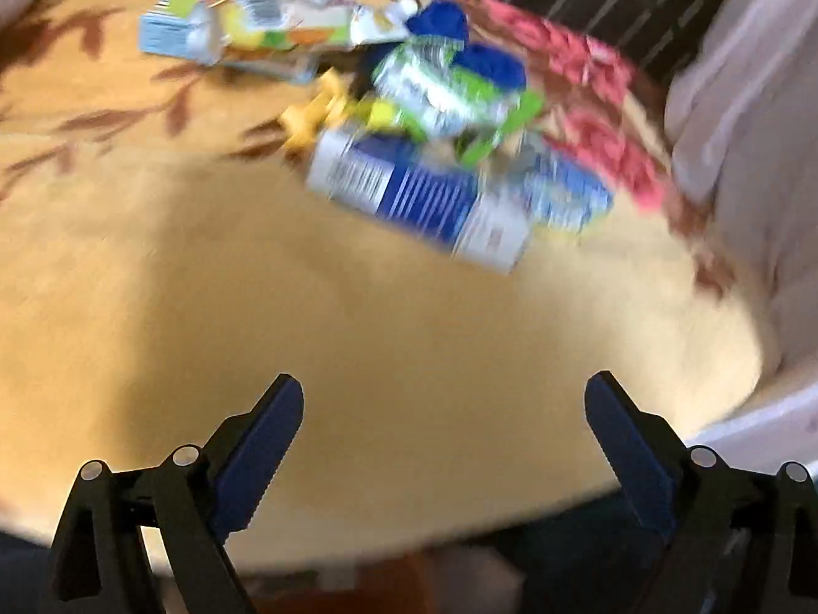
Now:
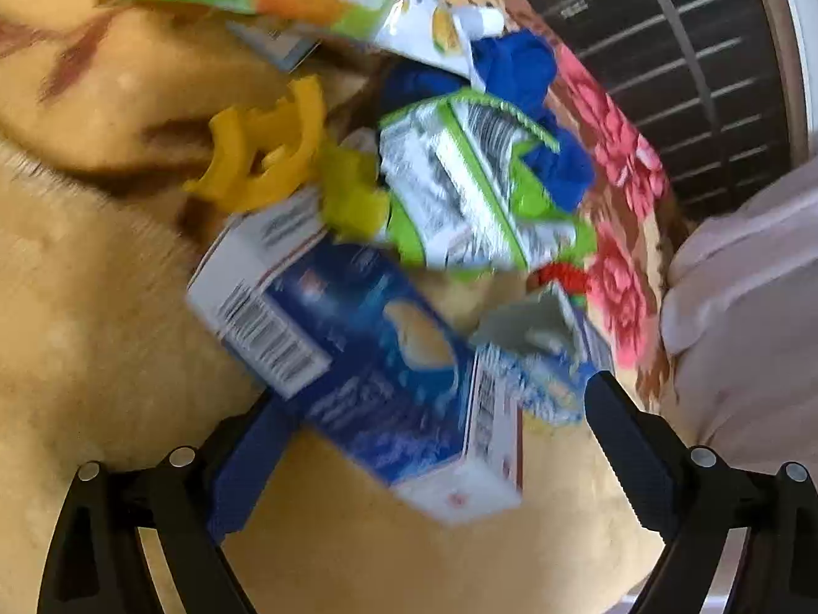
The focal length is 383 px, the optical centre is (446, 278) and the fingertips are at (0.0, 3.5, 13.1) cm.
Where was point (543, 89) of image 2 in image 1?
[460, 30]
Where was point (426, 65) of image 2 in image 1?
[381, 43]
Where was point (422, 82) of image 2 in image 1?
[383, 53]
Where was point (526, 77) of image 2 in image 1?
[444, 27]
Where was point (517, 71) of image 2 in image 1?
[437, 26]
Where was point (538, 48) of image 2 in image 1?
[447, 7]
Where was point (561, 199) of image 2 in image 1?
[509, 84]
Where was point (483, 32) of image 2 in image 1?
[407, 15]
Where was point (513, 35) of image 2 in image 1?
[428, 8]
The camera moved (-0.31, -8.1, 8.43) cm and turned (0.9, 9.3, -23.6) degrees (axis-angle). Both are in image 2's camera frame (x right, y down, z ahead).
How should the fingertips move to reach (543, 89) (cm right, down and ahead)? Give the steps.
Same point in image 1: (460, 30)
Lens distortion: too large to triangulate
Estimated depth: about 18.1 cm
Right of the camera: about 5.2 cm
Down from the camera: about -10.0 cm
From the fingertips = (right, down, depth) - fingertips = (5.2, -10.0, 18.1) - (0.0, 3.5, 13.1) = (5.2, -13.5, 5.0) cm
Between the fingers? no
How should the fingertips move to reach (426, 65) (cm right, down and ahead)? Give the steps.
Same point in image 1: (381, 43)
Lens distortion: too large to triangulate
Estimated depth: about 13.6 cm
Right of the camera: about -0.8 cm
Down from the camera: about -8.5 cm
From the fingertips = (right, down, depth) - fingertips = (-0.8, -8.5, 13.6) - (0.0, 3.5, 13.1) = (-0.8, -12.0, 0.5) cm
Between the fingers? no
